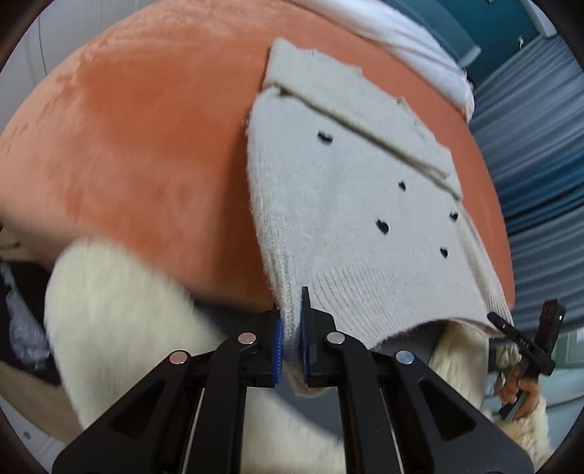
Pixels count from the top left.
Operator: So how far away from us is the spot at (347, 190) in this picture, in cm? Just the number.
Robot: 24.9
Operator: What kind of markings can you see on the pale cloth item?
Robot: Small dark spots
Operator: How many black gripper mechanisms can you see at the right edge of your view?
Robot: One
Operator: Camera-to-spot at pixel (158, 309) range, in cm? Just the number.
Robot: 14.2
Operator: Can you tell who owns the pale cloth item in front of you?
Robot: No, I can't tell who owns it from the photo.
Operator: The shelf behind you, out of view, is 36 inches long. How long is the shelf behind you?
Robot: The shelf behind me is 36 inches long.
